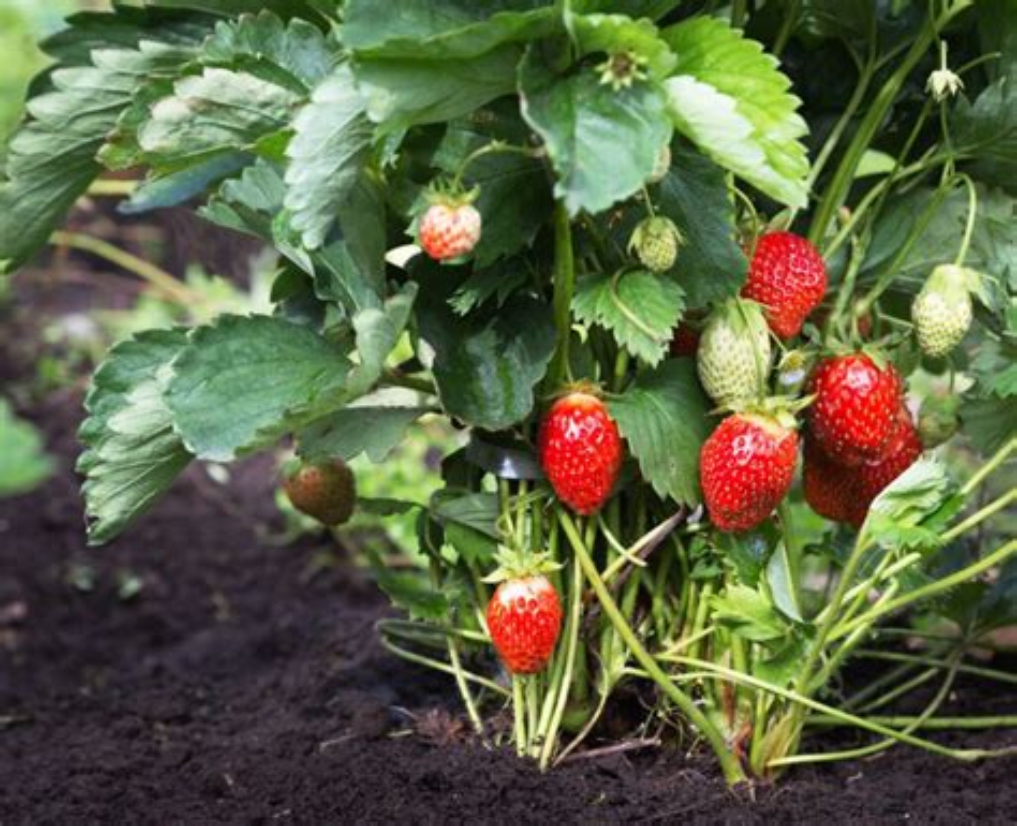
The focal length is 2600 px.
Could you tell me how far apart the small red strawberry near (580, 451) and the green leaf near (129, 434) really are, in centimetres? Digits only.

13.9

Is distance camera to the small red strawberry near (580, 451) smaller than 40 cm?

no

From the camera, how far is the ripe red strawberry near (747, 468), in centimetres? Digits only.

79.3

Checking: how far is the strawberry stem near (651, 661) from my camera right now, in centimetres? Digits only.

82.8

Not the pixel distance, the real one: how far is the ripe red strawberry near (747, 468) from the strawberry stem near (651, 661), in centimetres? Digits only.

7.7

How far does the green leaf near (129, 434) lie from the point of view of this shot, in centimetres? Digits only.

80.1

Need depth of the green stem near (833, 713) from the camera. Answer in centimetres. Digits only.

83.4

